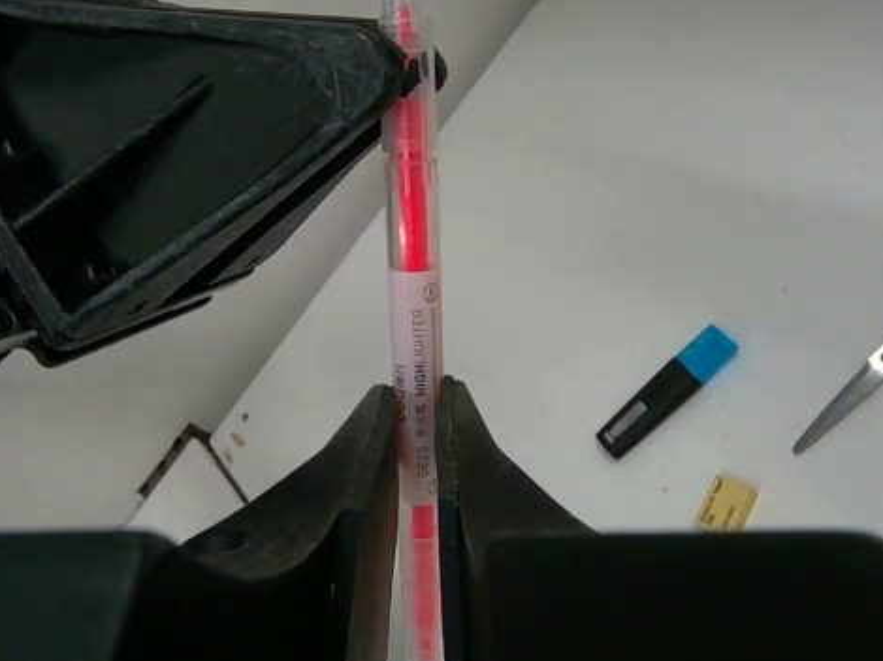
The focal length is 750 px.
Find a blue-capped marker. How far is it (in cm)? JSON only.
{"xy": [710, 349], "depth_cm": 46.4}
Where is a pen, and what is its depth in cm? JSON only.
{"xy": [409, 127], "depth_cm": 12.6}
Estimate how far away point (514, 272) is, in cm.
62.9
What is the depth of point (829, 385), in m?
0.42
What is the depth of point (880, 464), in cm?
38.4
